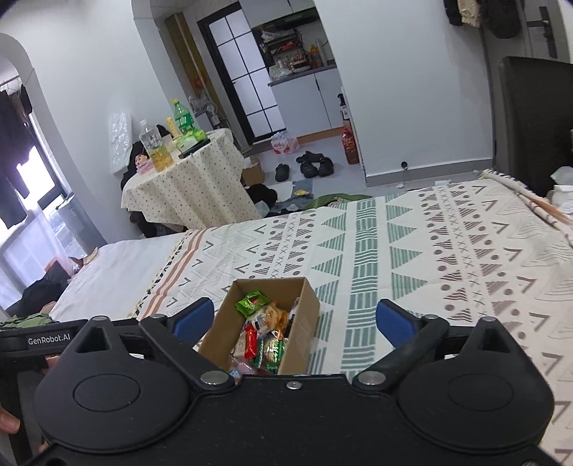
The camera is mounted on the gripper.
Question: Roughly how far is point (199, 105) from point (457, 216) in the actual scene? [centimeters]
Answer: About 322 centimetres.

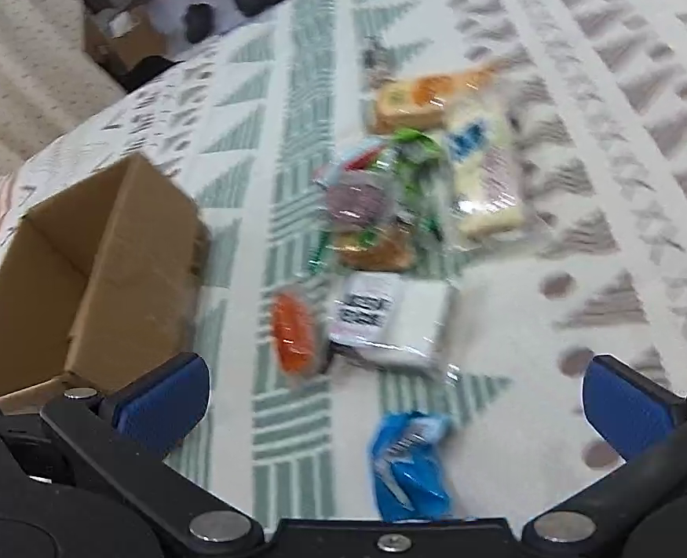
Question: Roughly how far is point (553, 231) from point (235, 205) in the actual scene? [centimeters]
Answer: About 27 centimetres.

